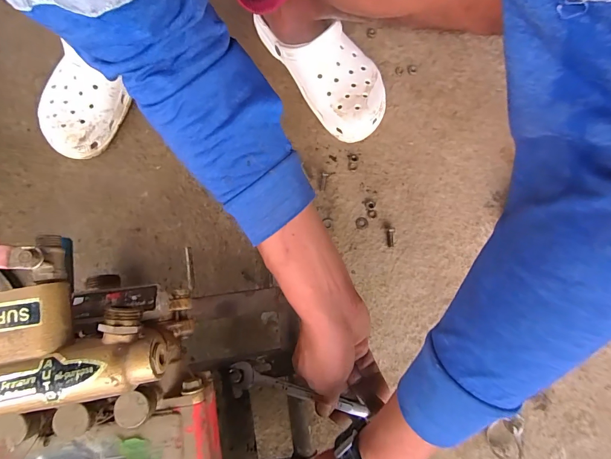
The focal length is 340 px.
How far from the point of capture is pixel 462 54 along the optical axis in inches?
22.05

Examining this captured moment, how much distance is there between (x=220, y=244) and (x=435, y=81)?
428mm

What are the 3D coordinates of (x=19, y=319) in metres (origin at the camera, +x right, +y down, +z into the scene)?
(-0.157, 0.050, 0.187)

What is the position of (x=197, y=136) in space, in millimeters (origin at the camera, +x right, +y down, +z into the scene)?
(-86, -74, 272)

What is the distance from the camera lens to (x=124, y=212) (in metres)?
0.501

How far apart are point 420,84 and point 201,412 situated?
1.774ft

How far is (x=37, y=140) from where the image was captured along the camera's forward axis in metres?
0.525

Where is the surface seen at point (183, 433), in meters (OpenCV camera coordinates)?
(-0.087, 0.145, 0.242)

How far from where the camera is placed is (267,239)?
0.294 meters

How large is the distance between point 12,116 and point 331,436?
66.7 cm

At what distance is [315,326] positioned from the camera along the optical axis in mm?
303

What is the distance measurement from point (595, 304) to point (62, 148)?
1.931 feet

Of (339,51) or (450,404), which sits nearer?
(450,404)

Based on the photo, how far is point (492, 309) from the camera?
0.195m

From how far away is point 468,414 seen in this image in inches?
8.22

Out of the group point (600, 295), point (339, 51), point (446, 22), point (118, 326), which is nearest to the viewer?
point (600, 295)

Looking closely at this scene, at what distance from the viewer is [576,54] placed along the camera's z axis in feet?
0.474

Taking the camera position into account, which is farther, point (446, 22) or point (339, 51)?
point (339, 51)

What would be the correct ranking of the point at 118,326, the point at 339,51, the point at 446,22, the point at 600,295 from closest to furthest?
the point at 600,295
the point at 118,326
the point at 446,22
the point at 339,51

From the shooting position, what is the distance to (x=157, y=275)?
0.482m

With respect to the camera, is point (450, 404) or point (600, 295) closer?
point (600, 295)

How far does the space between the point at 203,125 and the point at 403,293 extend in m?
0.354

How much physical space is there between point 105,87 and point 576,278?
1.862 ft
